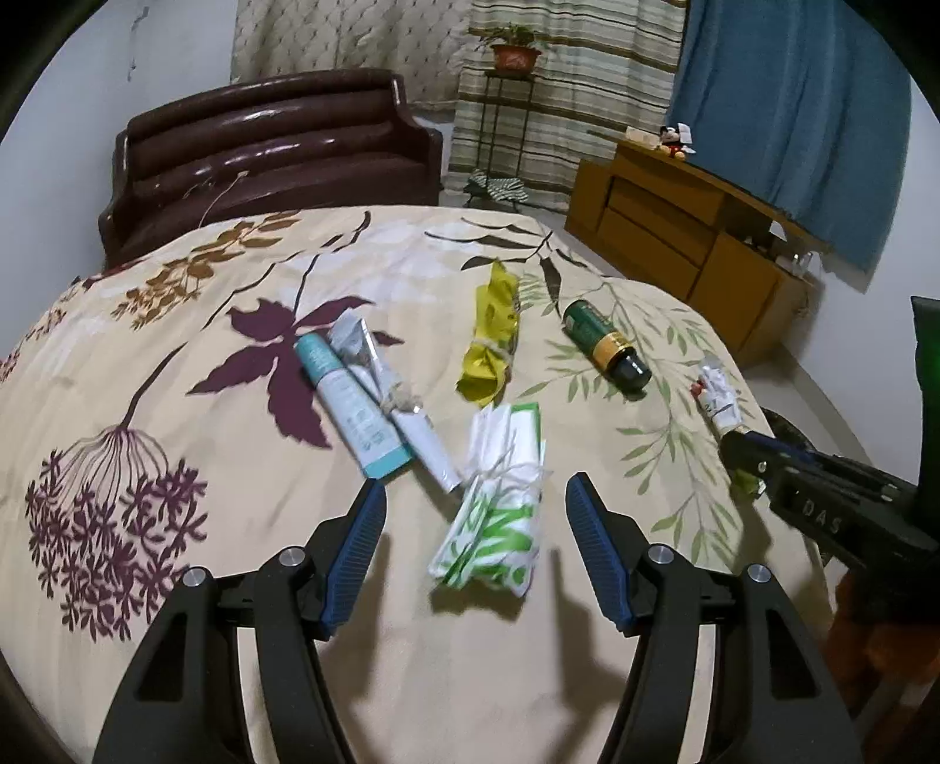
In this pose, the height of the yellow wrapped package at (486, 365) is 3.1 centimeters.
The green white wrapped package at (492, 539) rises 3.8 centimeters from the table.
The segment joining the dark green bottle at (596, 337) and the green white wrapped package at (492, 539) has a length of 15.1 centimeters.
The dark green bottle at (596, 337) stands 2.0 centimeters high.
